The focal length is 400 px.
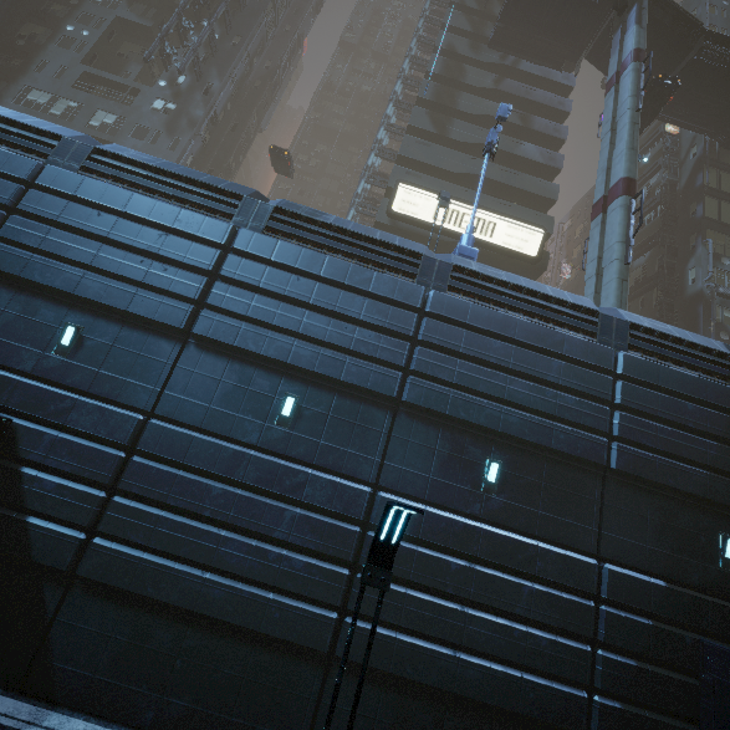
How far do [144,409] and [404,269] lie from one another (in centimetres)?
839

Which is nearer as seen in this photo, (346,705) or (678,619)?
(346,705)

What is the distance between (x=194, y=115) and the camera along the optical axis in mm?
29739

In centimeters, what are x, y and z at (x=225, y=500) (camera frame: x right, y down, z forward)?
(-333, 322, 946)

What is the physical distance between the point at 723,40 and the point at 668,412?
29.9 m

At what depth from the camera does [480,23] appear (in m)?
33.4

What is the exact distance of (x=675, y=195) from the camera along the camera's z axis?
32.0 metres

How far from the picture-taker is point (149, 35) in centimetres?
3237

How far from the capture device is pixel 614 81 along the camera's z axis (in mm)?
21858

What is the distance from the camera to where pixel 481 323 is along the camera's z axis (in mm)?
11815

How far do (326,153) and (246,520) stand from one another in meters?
63.8

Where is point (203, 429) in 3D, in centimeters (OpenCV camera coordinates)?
(-421, 167, 1024)

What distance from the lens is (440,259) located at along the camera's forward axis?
1336 centimetres

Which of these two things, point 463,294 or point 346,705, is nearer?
point 346,705

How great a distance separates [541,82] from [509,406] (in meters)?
34.3

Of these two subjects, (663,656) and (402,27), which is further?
(402,27)

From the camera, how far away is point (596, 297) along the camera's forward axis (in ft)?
57.8

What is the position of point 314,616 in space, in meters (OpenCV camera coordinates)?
(-1.16, 5.63, 9.06)

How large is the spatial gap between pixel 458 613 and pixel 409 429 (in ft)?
14.3

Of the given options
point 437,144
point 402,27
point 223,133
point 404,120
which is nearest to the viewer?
point 437,144

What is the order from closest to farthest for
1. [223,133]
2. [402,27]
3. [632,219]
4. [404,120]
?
[632,219]
[223,133]
[404,120]
[402,27]

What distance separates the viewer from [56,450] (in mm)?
9211

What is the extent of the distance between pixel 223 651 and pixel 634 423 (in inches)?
474
